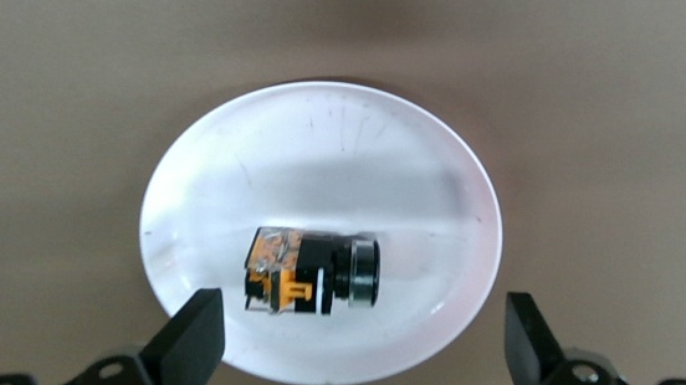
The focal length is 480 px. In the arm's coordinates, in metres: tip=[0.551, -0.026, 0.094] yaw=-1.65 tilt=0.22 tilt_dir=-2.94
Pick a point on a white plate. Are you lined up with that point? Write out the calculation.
White plate: pixel (346, 158)
Where the gripper would land: (366, 181)
Error right in the picture ≈ -0.010 m
Error up in the picture ≈ 0.014 m
Picture right, in the arm's axes = (cos(yaw), sin(yaw)) = (cos(-1.65), sin(-1.65)) = (-0.079, -0.997)
Picture up, in the arm's axes = (-sin(yaw), cos(yaw)) = (0.997, -0.079)
Move = error right × picture right + error up × picture up = -0.010 × (-0.079, -0.997) + 0.014 × (0.997, -0.079) = (0.015, 0.009) m
Goal = tip + move = (0.551, -0.026) + (0.015, 0.009) = (0.566, -0.017) m
Distance to move = √(0.015² + 0.009²) = 0.017 m
Lined up (within 0.02 m)? 0.017 < 0.02, so yes
